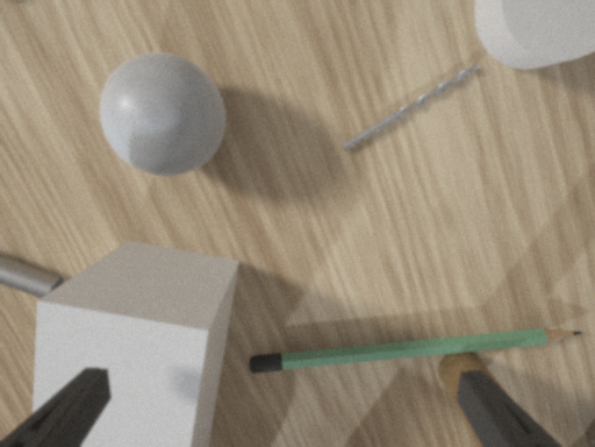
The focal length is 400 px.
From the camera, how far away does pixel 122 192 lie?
162mm

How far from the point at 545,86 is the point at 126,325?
16.7 centimetres

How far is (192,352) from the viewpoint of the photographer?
112mm

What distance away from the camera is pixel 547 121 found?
15.5 cm

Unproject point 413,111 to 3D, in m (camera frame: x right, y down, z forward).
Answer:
(0.044, -0.043, 0.154)

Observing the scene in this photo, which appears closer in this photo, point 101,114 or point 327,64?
point 101,114

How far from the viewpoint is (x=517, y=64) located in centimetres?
14.5

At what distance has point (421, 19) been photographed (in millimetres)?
146

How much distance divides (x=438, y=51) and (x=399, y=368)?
132 millimetres

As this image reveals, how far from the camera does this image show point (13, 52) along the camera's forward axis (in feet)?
0.490

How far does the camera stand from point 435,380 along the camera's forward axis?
0.181 m

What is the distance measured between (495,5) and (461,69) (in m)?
0.024

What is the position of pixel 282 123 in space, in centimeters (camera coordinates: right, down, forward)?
(-0.6, -3.8, 15.5)

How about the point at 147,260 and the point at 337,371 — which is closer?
the point at 147,260

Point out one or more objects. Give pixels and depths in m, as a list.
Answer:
- block [141, 342]: 0.111 m
- pencil [406, 349]: 0.170 m
- battery [27, 278]: 0.160 m
- ball [162, 114]: 0.116 m

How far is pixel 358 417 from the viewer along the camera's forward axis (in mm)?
186

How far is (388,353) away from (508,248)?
0.066 m
